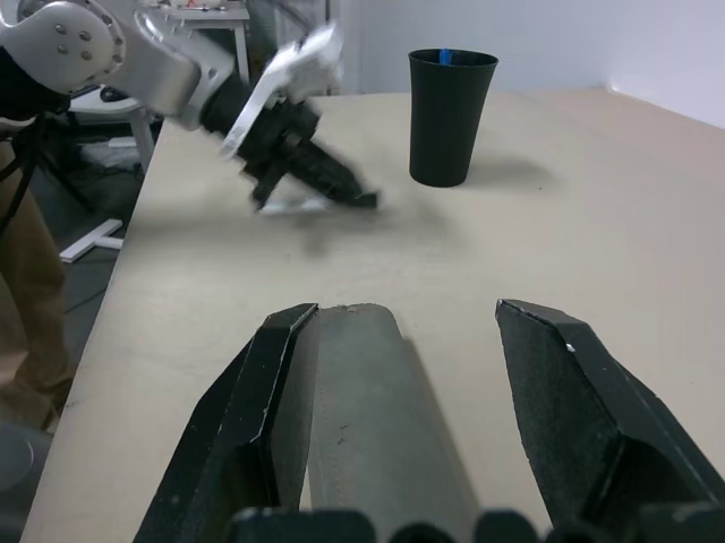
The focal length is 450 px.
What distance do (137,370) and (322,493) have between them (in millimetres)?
136

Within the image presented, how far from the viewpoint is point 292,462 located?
0.238 feet

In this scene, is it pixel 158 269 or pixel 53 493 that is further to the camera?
pixel 158 269

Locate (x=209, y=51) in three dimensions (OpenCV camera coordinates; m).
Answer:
(-0.105, -0.155, 0.318)

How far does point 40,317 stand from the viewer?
35.36 inches

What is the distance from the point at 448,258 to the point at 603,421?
0.279 m

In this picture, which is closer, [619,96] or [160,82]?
[160,82]

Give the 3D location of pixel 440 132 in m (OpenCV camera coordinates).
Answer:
(0.078, -0.126, 0.413)

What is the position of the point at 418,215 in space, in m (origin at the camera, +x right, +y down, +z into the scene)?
(0.055, -0.047, 0.393)

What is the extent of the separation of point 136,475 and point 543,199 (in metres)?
0.392

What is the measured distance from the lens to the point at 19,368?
2.873 ft

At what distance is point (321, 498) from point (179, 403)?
0.102 meters

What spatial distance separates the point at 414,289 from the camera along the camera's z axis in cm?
30.7

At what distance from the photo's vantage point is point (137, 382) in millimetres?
237

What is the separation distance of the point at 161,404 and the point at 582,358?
213mm

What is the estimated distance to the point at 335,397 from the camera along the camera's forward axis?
0.198 meters

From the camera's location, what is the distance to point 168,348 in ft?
0.844

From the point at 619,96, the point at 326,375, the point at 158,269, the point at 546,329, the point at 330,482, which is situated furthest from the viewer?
the point at 619,96

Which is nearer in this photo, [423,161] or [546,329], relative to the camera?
[546,329]

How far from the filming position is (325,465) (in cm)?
17.1

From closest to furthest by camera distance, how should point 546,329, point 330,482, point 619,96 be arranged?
1. point 546,329
2. point 330,482
3. point 619,96

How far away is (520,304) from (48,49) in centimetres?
31.1

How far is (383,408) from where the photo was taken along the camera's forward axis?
0.194 meters
